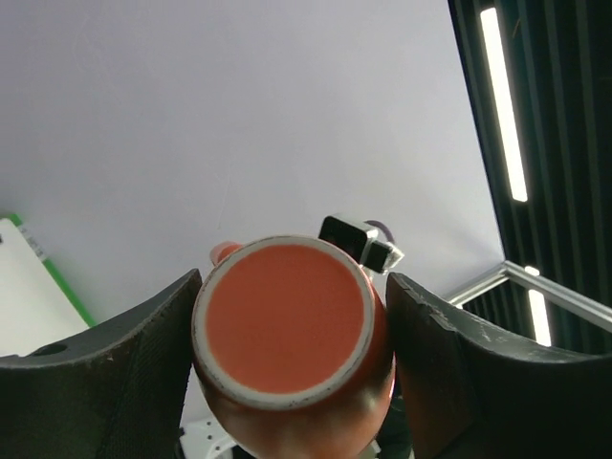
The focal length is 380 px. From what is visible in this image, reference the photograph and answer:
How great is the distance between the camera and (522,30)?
2063 millimetres

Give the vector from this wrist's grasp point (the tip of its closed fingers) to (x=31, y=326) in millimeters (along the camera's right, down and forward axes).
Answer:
(-411, 125, 408)

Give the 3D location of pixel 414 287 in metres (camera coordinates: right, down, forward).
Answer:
(0.035, 0.018, 0.123)

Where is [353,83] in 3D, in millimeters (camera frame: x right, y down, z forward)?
(92, -292, 740)

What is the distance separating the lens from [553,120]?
2190mm

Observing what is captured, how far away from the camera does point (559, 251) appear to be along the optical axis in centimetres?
251.5

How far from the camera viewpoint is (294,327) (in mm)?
108

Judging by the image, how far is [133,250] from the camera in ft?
2.368

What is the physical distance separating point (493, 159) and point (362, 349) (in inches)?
113.77

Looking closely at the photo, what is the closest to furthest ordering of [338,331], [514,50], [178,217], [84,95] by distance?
[338,331]
[84,95]
[178,217]
[514,50]

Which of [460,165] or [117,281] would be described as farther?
[460,165]

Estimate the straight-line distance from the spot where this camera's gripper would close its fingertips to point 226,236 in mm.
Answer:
636

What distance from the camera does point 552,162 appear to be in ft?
7.470

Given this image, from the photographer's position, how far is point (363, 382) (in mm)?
103

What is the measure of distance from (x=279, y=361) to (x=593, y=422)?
71 millimetres

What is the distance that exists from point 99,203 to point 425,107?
2.214 feet

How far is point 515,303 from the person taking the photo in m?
2.947

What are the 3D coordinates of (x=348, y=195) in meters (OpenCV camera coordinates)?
(0.089, -0.077, 0.810)

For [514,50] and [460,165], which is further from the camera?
[514,50]

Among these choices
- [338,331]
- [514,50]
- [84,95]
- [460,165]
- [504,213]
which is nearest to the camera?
[338,331]

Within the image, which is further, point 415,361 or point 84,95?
point 84,95

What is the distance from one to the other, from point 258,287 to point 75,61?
0.680 meters

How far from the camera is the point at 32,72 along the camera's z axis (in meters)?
0.596

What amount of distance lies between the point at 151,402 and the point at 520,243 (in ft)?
10.313

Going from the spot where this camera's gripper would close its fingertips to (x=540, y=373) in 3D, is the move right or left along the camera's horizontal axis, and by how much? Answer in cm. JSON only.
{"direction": "right", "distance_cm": 3.8}

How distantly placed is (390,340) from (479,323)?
0.038 metres

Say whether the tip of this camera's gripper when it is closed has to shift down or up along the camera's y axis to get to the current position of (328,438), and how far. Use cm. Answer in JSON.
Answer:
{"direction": "down", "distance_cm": 4.0}
